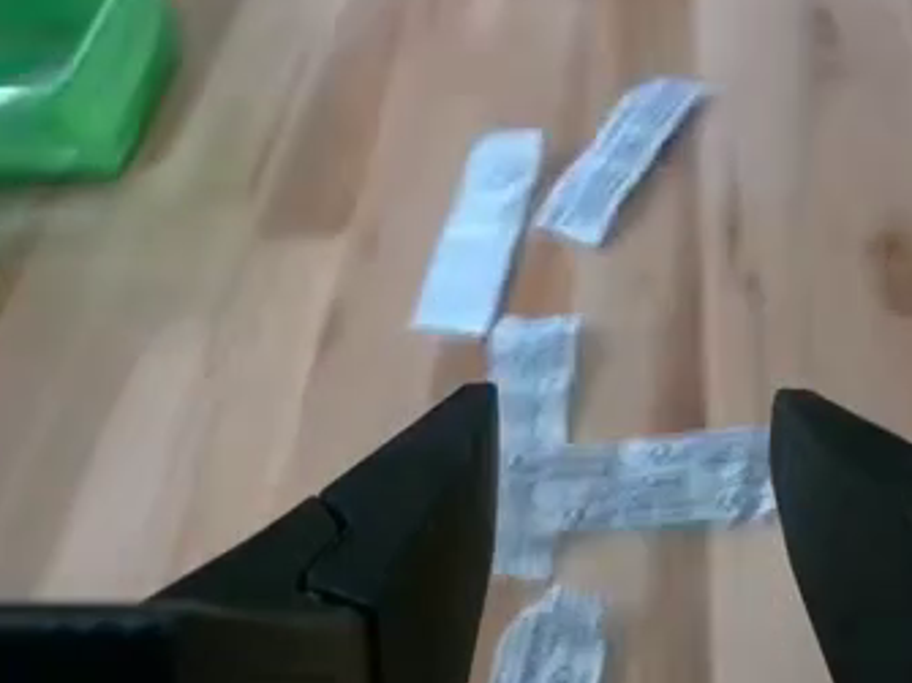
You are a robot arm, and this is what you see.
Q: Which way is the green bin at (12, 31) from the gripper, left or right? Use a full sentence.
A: Compared with the jaws, the green bin at (12, 31) is off to the left.
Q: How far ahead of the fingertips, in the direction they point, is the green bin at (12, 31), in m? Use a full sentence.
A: The forward distance from the fingertips along the approach axis to the green bin at (12, 31) is 0.35 m.
